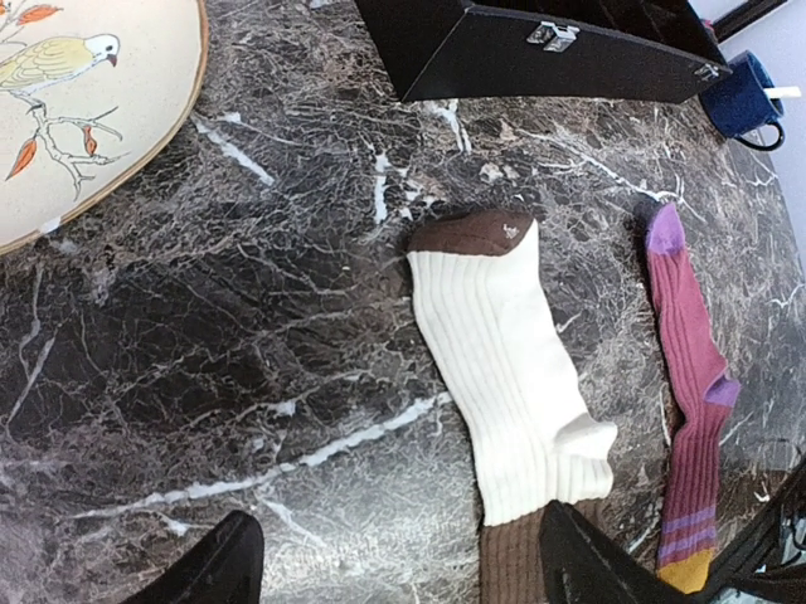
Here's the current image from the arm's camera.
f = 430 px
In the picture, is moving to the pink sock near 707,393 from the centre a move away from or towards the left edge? away from
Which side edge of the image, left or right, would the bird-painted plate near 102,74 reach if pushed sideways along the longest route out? right
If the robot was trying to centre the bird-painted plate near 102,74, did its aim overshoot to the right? yes
